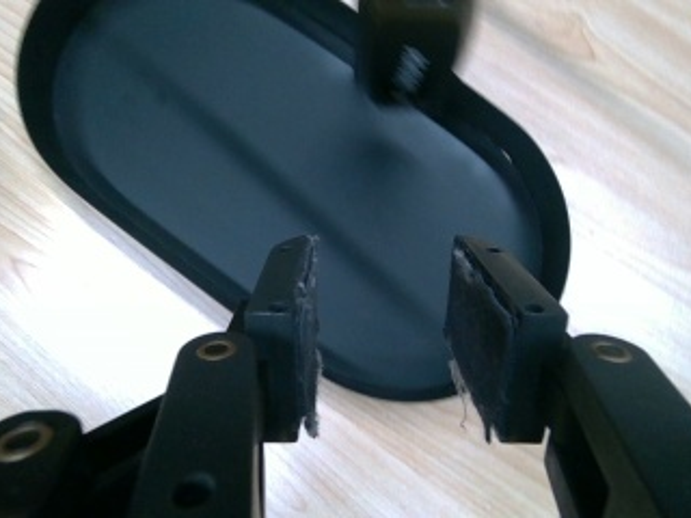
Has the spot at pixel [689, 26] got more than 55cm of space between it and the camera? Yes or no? no
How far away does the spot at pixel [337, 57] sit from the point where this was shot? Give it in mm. 257mm
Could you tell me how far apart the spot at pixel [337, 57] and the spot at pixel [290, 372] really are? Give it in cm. 22.3cm
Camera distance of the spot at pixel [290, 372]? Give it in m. 0.076m
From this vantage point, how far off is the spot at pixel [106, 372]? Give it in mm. 241mm
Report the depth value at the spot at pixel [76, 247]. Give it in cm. 24.9cm
